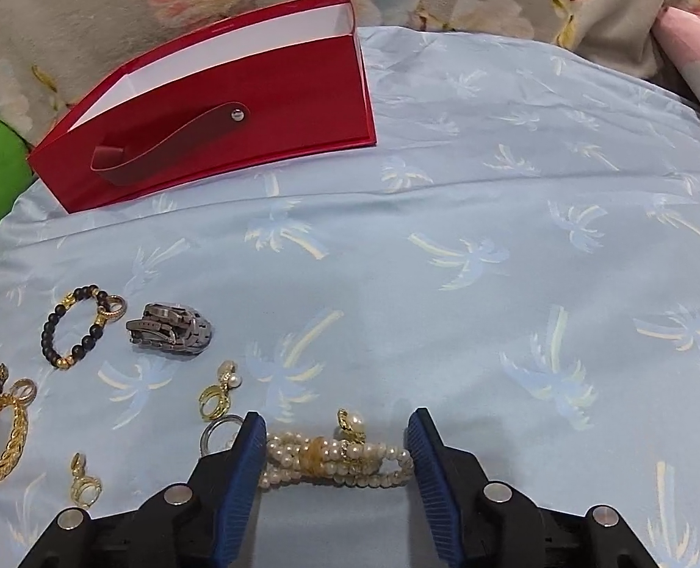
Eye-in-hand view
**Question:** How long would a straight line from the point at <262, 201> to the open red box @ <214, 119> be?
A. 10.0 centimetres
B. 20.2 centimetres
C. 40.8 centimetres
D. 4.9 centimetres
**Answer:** A

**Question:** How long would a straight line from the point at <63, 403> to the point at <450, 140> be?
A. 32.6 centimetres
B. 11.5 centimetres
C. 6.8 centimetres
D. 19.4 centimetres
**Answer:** A

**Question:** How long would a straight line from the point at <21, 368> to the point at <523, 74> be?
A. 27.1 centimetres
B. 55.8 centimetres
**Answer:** B

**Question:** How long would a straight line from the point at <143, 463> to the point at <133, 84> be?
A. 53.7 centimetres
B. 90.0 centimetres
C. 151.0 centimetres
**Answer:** A

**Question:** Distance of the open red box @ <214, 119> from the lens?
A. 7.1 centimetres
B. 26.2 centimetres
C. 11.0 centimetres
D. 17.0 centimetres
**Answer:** B

